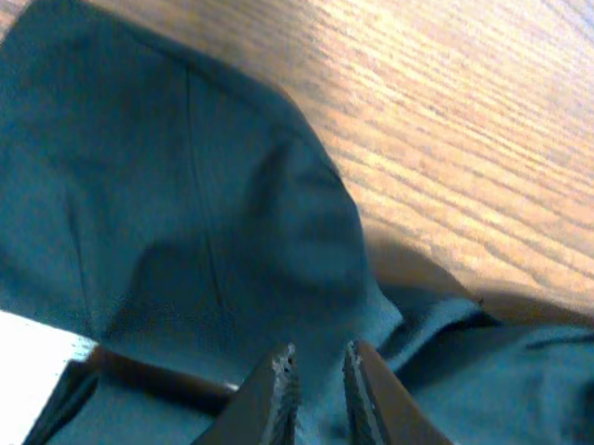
how far do the fingers have to go forward to get to the dark cloth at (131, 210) -> 9.0 cm.
Looking down from my wrist, is the dark cloth off to my left? (Y/N) -> Y.
